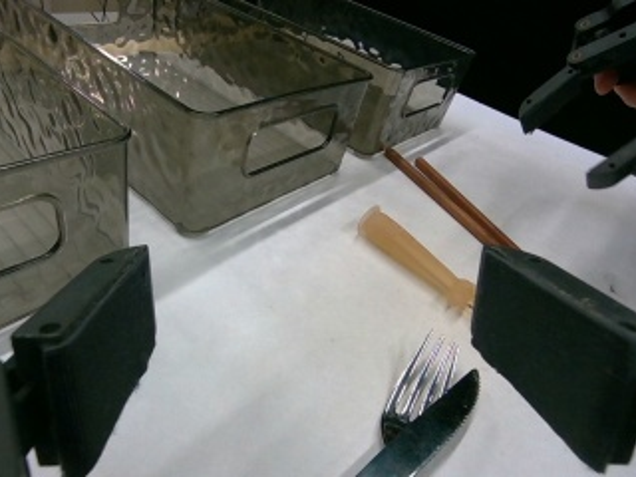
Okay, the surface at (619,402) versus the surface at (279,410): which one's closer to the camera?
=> surface at (619,402)
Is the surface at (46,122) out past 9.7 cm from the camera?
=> yes
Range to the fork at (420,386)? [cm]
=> 20.6
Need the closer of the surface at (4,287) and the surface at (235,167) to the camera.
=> surface at (4,287)
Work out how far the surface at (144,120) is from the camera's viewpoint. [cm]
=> 22.1
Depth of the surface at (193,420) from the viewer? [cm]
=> 16.4
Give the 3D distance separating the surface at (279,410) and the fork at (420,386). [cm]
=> 7.0
